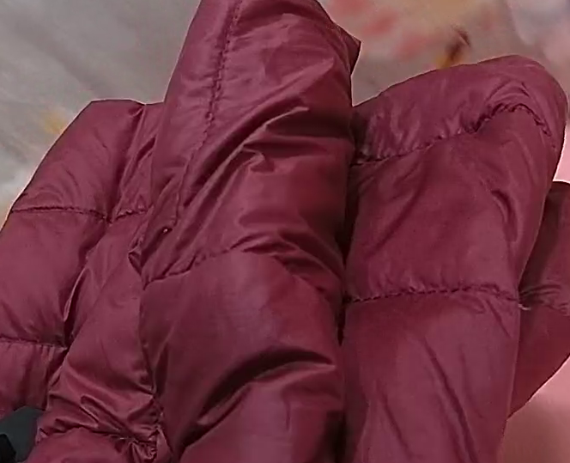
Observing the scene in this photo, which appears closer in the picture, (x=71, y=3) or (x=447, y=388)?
(x=447, y=388)

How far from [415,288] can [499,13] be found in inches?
15.52

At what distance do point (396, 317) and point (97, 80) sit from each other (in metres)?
0.516

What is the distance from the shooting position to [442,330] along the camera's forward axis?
8.3 cm

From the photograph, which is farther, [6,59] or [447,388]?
[6,59]

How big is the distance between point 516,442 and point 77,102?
1.742 ft

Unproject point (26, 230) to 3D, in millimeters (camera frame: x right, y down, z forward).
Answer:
(-105, -3, 198)

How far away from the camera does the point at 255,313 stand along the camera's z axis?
0.080m

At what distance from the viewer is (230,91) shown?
4.13 inches

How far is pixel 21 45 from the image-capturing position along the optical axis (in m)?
0.514

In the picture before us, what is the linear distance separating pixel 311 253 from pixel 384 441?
0.035m

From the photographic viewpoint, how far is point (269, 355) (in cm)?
7.7

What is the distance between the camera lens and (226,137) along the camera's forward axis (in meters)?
0.099

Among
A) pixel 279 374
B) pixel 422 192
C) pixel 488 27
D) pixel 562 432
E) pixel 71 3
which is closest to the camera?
pixel 279 374

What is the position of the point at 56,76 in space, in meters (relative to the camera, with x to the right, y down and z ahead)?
(-0.246, -0.179, 0.530)

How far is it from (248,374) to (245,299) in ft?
0.038

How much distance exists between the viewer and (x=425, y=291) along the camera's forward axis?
0.090 meters

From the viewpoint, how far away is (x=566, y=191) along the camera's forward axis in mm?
124

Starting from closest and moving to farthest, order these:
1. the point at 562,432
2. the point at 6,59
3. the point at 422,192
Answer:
the point at 422,192, the point at 562,432, the point at 6,59

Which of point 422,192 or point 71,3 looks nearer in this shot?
point 422,192

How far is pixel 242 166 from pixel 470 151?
0.047m

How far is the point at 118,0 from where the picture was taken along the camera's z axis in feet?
1.501

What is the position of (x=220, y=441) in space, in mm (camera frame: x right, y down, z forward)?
(-9, 30, 72)
